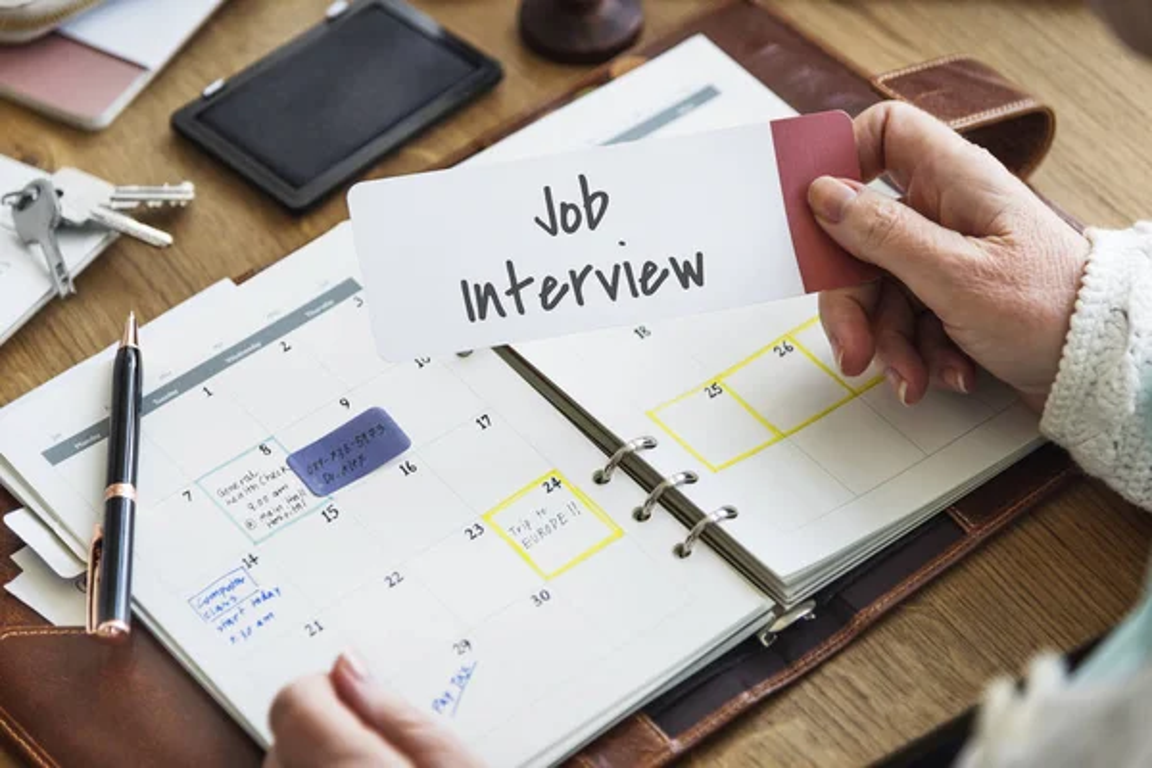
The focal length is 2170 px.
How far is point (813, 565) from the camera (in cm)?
73.6
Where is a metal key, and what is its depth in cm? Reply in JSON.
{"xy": [96, 210], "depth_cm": 86.0}
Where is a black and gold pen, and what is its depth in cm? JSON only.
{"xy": [120, 498], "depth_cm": 74.9}
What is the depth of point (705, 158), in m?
0.78
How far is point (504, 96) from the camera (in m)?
0.92
